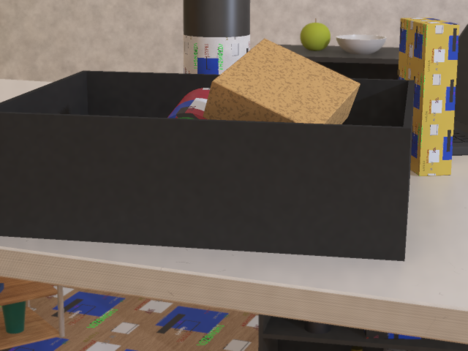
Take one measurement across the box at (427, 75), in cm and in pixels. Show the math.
Real span ~ 19.2 cm
Edges: (423, 176), (430, 18)
Span in pixels = sqrt((430 - 423)**2 + (176 - 18)**2) = 158 px
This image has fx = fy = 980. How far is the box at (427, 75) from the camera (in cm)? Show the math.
Distance from the camera = focal length * real span / span in pixels = 980 * 19.2 / 158 = 119.1 cm
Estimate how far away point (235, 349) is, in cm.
284.6
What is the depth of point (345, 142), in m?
0.854
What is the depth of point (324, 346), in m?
2.719
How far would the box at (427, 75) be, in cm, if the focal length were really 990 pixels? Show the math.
Distance from the camera = focal length * real span / span in pixels = 990 * 19.2 / 158 = 120.3 cm
